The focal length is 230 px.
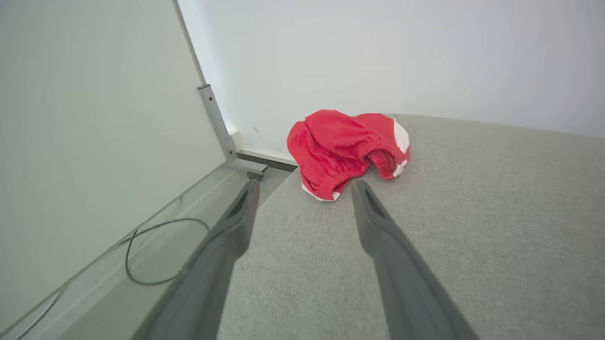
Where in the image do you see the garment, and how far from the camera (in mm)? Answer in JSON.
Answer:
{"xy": [347, 148], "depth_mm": 325}

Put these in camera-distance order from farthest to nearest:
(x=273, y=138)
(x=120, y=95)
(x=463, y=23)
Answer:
1. (x=273, y=138)
2. (x=120, y=95)
3. (x=463, y=23)

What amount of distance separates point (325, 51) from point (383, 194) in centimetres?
45.9

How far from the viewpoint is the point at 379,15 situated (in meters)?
0.501

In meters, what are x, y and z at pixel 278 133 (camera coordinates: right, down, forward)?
(-0.083, -0.165, 0.823)

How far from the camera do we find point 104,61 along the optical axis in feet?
1.806

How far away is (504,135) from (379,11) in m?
0.361

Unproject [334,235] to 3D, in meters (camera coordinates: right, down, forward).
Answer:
(0.038, 0.066, 0.270)

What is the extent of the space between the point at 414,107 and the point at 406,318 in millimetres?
605

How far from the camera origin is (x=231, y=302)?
234 mm

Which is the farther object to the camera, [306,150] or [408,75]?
[408,75]

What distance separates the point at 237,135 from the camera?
3.063 feet

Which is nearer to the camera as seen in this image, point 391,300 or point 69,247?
point 391,300

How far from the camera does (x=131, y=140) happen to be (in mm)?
645

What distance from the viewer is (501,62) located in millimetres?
445

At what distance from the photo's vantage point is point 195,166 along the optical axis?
842 millimetres

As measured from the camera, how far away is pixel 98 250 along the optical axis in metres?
0.630

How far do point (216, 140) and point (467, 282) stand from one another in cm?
87.3
